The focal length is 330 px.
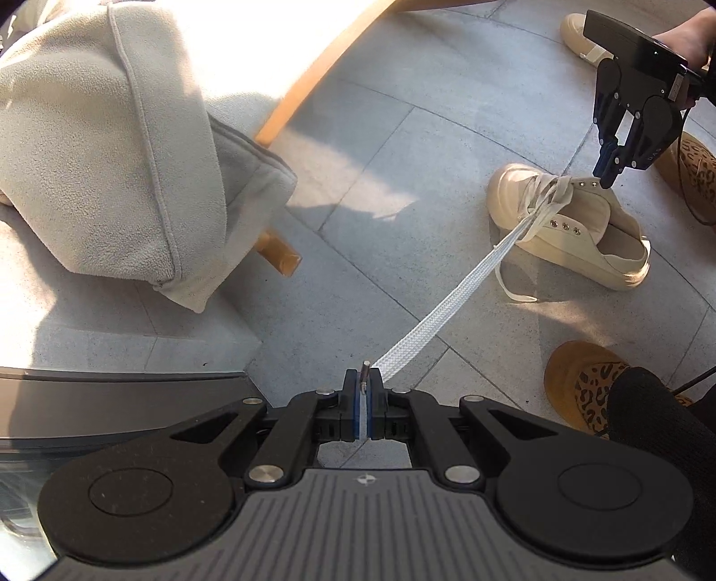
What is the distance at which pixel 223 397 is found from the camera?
51.0 centimetres

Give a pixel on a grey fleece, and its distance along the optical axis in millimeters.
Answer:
(112, 133), 189 millimeters

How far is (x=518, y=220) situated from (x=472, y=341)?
0.581ft

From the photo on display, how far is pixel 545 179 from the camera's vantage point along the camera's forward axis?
0.356 metres

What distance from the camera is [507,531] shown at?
0.040m

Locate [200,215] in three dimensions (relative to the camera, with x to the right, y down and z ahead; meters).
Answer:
(-0.146, -0.072, 0.264)

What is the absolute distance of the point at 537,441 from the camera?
66mm

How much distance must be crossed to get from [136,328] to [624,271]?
0.635 m

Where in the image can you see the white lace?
[447, 308]

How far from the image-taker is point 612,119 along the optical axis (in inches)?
9.80

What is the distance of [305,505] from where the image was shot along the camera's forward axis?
0.162ft

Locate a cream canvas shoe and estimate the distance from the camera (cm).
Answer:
(577, 223), 31.5 cm

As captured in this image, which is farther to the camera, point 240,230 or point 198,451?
point 240,230

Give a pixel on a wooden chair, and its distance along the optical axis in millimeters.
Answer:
[322,67], 367 millimeters

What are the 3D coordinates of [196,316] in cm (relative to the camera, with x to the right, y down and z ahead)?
(-28.8, 3.2, 51.8)

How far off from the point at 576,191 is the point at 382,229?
30.3 cm

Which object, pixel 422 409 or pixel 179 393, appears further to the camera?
pixel 179 393

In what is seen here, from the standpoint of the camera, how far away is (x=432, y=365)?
1.535 feet

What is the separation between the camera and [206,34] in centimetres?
20.7

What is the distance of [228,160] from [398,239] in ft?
0.972

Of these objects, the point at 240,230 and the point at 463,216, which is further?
the point at 463,216
